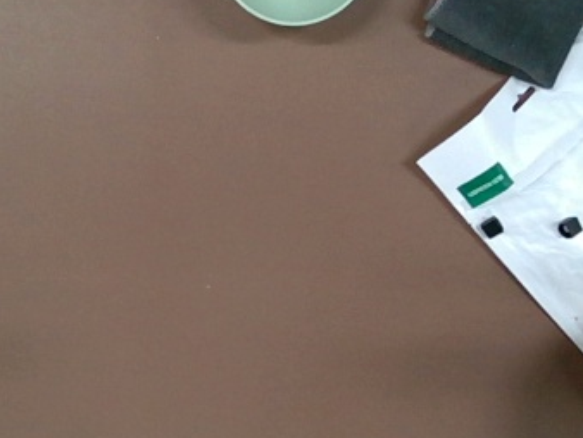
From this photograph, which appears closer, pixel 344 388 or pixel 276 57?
pixel 276 57

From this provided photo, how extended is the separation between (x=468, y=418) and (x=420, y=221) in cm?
19.1

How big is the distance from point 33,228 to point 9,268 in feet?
0.141

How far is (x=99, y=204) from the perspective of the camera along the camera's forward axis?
1.867 feet

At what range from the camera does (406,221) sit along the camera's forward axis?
0.582 meters

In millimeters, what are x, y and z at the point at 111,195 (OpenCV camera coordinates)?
(-155, -20, 568)

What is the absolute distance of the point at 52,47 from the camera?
1.793 feet

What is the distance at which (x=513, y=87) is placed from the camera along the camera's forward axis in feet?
1.840

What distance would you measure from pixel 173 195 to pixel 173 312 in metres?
0.105

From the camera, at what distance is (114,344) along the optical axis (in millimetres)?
590

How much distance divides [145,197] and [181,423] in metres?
0.212

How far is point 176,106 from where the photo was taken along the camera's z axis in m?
0.559

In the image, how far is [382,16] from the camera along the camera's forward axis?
554 mm

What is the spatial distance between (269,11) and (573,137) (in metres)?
0.270

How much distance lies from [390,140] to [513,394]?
0.259 meters

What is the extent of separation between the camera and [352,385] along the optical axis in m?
0.605

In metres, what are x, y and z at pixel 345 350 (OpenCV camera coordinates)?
(0.048, 0.119, 0.600)

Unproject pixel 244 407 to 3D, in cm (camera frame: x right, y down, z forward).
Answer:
(-4.4, 17.4, 60.5)

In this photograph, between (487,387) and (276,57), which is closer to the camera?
(276,57)

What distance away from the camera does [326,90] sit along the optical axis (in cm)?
56.2
